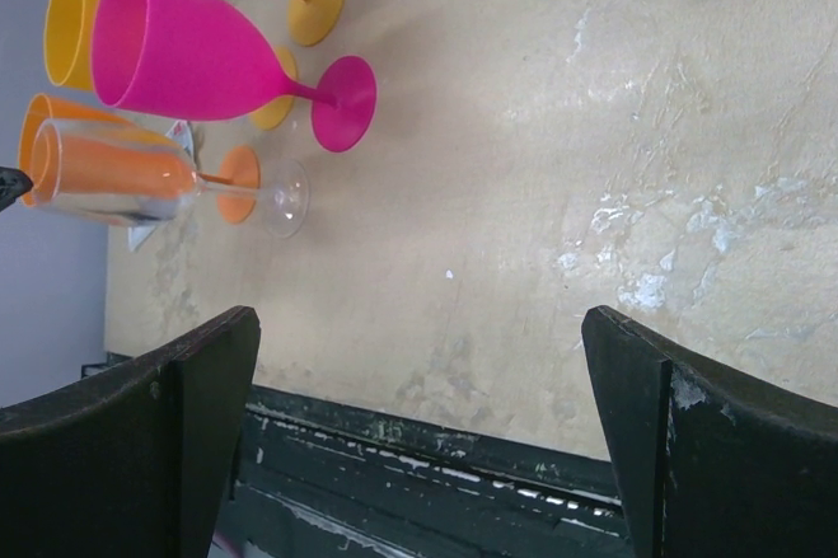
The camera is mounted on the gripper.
Query: Given the gripper's current pointing direction, how far ahead of the fingertips is the pink goblet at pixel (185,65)? Report lengths in inches.
Result: 7.5
Query: Before grasping the pink goblet, should you move the gripper right? (yes/no)
Result: No
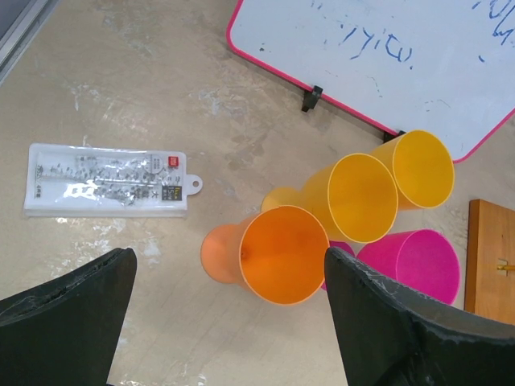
Query: Given the gripper's current pointing direction, how far ahead of the fingertips is the pink cup at pixel (413,256)? Report lengths in inches.
Result: 5.1
Query: Before grasping the pink cup at pixel (413,256), should you move the gripper right? (yes/no)
Result: Yes
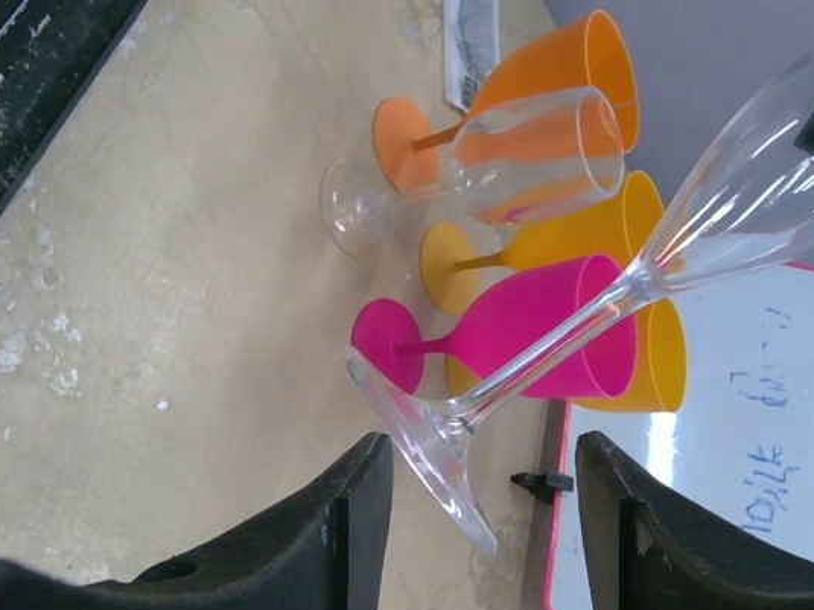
Query: Given the gripper's current pointing direction, how far ahead of the fingertips is the pink goblet? Report lengths in inches.
Result: 6.9
Query: Before grasping the pink goblet, should you move the gripper right? (yes/no)
Result: Yes
